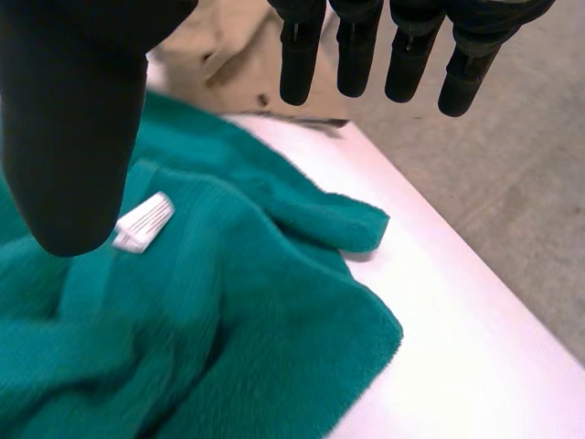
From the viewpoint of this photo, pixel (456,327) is 42.2 cm away.
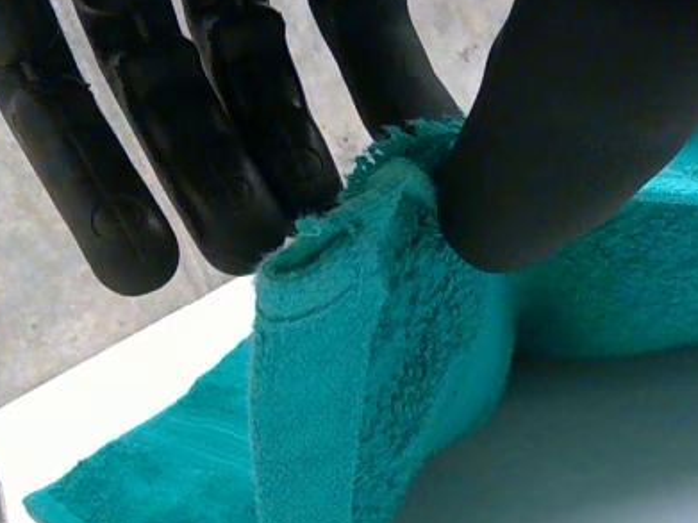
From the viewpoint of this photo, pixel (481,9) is 86.5 cm away.
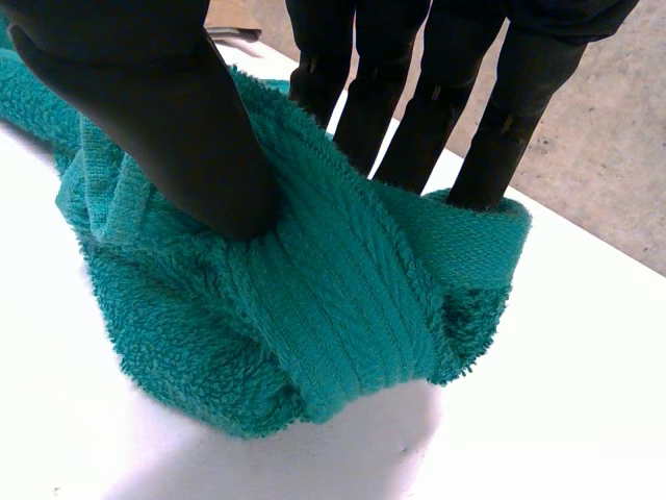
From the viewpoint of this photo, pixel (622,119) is 53.2 cm away.
